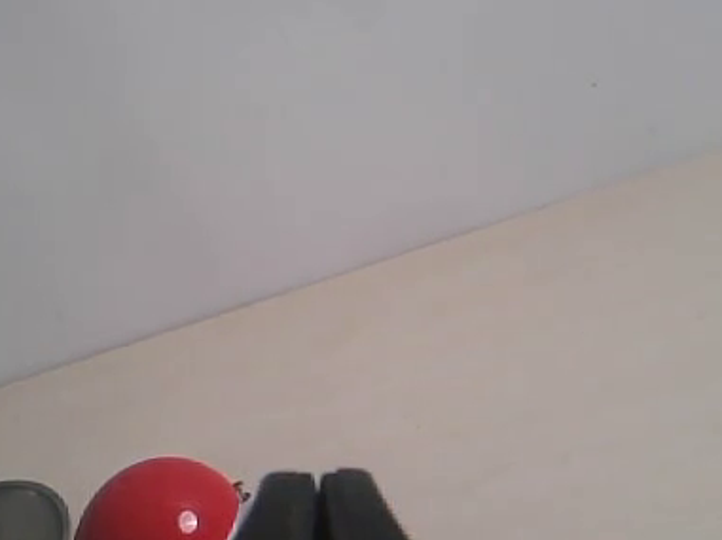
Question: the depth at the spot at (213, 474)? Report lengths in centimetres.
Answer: 49 cm or so.

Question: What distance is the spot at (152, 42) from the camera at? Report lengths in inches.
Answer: That's 25 in.

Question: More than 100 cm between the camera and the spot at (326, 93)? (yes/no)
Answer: No

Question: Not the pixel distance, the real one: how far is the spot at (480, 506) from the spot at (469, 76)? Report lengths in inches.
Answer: It comes to 12 in.

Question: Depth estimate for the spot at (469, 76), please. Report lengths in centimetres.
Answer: 65 cm.

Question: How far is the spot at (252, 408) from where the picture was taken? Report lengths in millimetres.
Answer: That's 618 mm.

